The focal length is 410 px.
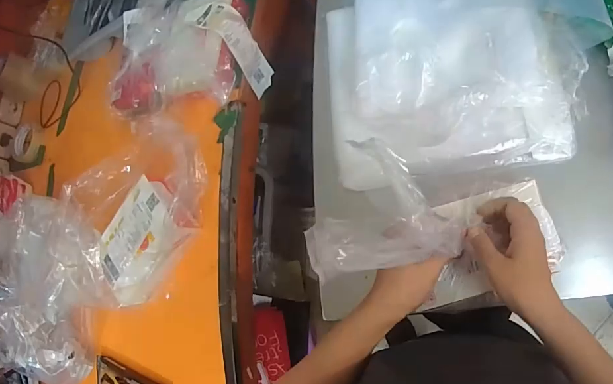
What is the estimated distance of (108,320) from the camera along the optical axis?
2.022 ft

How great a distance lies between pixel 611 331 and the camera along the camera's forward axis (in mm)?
989

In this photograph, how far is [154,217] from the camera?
0.56m

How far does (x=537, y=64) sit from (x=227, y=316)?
21.34 inches

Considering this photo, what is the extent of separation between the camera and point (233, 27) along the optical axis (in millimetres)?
593

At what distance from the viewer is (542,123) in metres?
0.45

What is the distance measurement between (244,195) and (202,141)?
0.353 ft

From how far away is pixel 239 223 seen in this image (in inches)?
24.15

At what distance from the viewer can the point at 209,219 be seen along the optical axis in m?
0.59

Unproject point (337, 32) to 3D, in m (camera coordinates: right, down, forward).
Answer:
(0.032, -0.233, 0.567)

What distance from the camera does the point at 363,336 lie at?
36.0 cm

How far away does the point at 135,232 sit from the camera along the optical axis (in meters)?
0.56

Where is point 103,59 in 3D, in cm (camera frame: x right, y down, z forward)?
(-44.7, -28.4, 75.6)

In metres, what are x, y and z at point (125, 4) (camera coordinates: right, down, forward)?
(-0.407, -0.394, 0.737)
